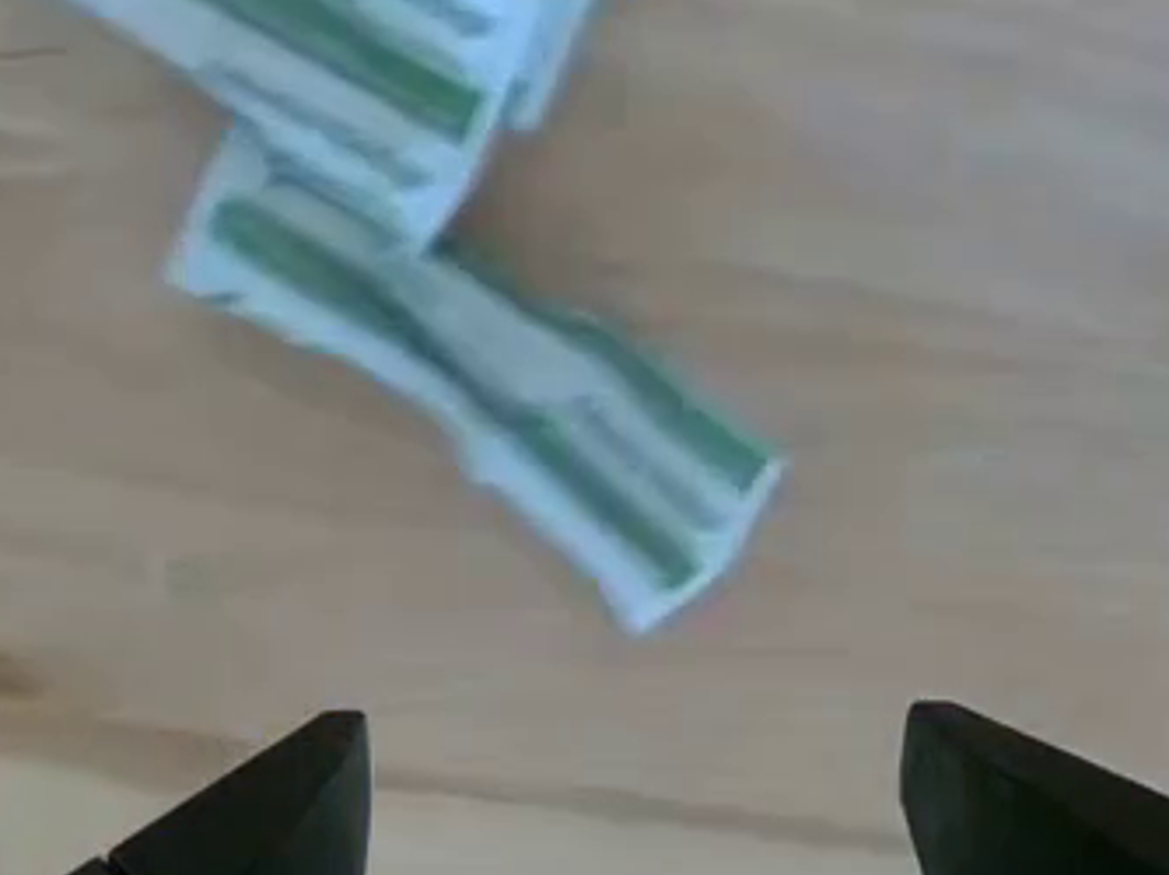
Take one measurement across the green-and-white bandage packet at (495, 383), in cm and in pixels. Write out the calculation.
Real span ≈ 8.8 cm
Endpoints: (212, 168), (731, 562)
Apparent span = √((731 - 212)² + (562 - 168)²) = 652 px
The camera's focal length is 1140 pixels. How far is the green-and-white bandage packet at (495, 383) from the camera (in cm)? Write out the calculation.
Distance from the camera = focal length × real span / apparent span = 1140 × 8.8 / 652 = 15.4 cm
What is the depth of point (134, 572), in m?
0.18
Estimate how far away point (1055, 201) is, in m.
0.15
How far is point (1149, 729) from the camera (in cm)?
19.0
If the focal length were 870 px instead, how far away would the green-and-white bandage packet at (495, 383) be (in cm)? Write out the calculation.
Distance from the camera = focal length × real span / apparent span = 870 × 8.8 / 652 = 11.7 cm
